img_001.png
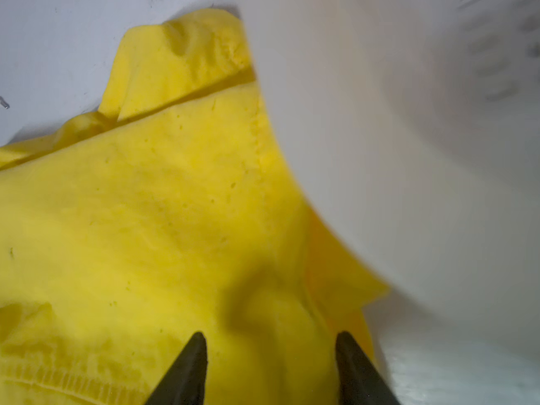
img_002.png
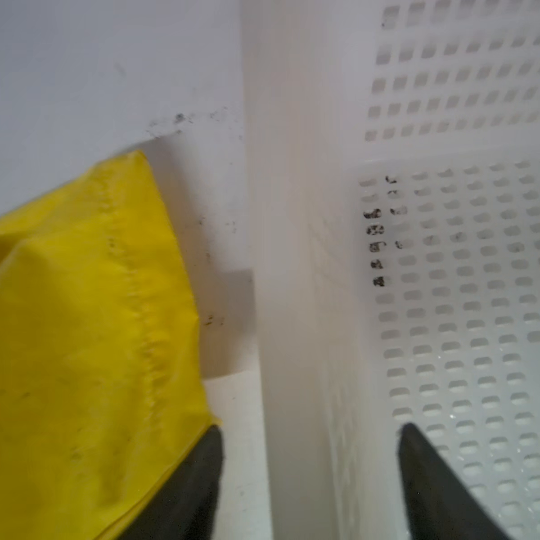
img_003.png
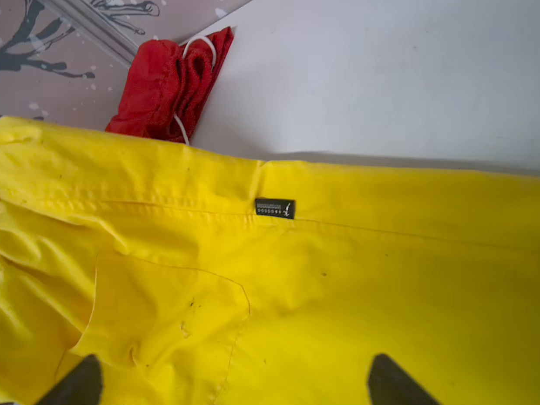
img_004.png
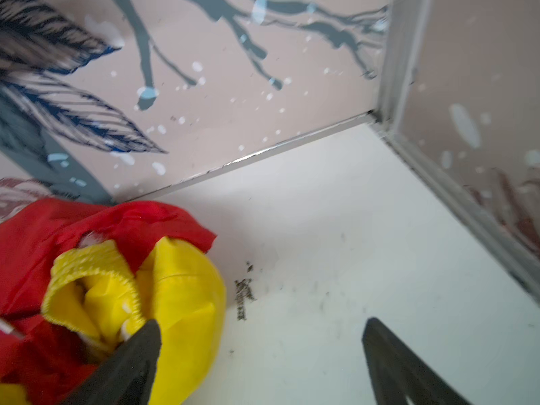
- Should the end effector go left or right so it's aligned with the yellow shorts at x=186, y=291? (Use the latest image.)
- Left
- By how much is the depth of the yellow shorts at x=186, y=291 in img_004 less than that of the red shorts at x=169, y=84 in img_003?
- 24 centimeters
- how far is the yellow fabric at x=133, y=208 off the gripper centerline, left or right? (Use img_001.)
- 6 centimeters left
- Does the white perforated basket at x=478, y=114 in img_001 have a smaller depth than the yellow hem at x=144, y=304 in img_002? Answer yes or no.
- Yes
